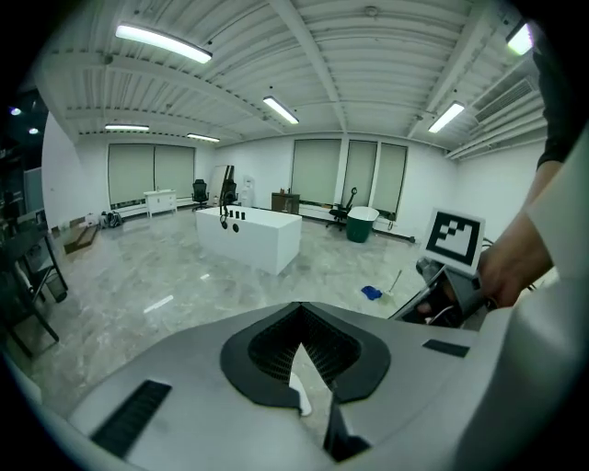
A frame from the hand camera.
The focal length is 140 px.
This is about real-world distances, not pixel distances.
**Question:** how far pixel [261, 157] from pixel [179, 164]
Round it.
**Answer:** 140 in.

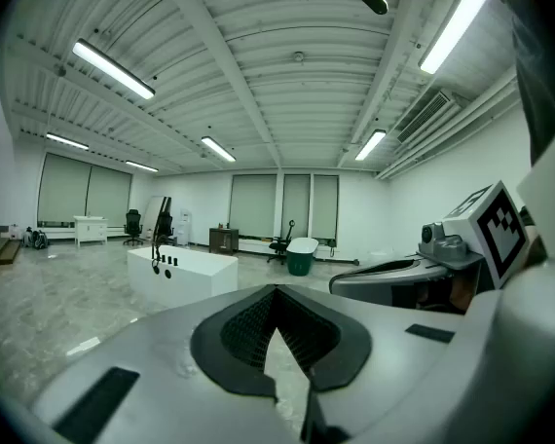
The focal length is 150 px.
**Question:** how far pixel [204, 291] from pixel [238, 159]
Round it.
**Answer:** 152 in.

